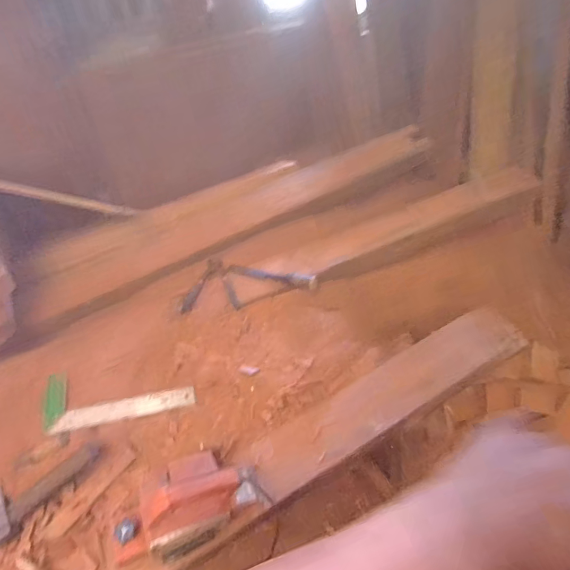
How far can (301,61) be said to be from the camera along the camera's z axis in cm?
161.5

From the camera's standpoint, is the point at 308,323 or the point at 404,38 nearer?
the point at 308,323

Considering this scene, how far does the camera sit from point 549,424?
5.257 feet

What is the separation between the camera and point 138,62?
153.7 centimetres

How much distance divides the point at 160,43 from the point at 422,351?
1.414 m

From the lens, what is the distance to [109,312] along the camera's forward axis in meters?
1.115

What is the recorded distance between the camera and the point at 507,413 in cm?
152.9

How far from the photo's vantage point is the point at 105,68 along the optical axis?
1492mm

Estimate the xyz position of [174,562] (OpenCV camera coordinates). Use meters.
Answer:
(-0.200, 0.501, 0.754)

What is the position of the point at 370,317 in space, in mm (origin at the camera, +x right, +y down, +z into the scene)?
(242, 94, 1194)

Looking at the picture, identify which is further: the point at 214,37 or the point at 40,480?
the point at 214,37

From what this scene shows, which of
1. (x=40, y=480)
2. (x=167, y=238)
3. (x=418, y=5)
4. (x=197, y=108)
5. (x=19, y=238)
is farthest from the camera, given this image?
(x=197, y=108)

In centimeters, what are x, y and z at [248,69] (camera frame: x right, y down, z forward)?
(-14.5, -83.5, 162.4)

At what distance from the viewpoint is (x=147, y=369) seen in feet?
3.177

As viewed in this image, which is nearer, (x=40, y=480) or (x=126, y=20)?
(x=40, y=480)

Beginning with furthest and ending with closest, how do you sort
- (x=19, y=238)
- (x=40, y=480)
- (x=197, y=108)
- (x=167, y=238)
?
1. (x=197, y=108)
2. (x=167, y=238)
3. (x=19, y=238)
4. (x=40, y=480)

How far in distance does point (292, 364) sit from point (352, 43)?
1.280 meters

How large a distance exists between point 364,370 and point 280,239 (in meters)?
0.489

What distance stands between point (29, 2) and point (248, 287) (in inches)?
46.01

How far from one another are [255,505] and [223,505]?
82mm

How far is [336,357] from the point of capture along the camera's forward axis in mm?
993

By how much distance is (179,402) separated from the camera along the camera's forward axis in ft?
3.027

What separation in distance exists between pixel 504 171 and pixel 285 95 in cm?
96.8
